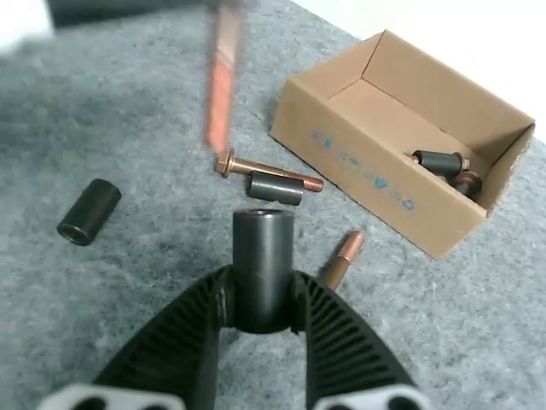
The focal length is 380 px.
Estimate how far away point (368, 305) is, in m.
0.22
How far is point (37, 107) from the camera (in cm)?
25.5
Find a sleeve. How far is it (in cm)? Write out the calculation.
Pixel: (262, 243)
Endpoints: (263, 209), (263, 333)
Apparent size = 333 - 209 = 124 px
Physical size: about 3.7 cm
Depth = focal length * physical size / apparent size = 380 * 3.7 / 124 = 11.3 cm
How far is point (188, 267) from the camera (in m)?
0.21
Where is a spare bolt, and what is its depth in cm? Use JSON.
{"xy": [256, 167], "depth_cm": 25.6}
